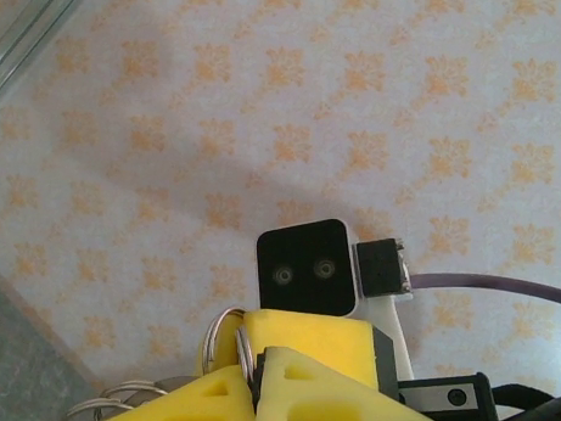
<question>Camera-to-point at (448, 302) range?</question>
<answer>60.2 cm</answer>
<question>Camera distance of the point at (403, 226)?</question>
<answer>59.6 cm</answer>
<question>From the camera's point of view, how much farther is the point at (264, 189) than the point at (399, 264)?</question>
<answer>41.3 cm</answer>
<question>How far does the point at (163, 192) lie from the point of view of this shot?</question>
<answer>62.0 cm</answer>
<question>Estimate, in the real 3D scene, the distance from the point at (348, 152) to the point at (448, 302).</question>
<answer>22.1 cm</answer>
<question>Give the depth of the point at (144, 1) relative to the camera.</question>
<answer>58.7 cm</answer>
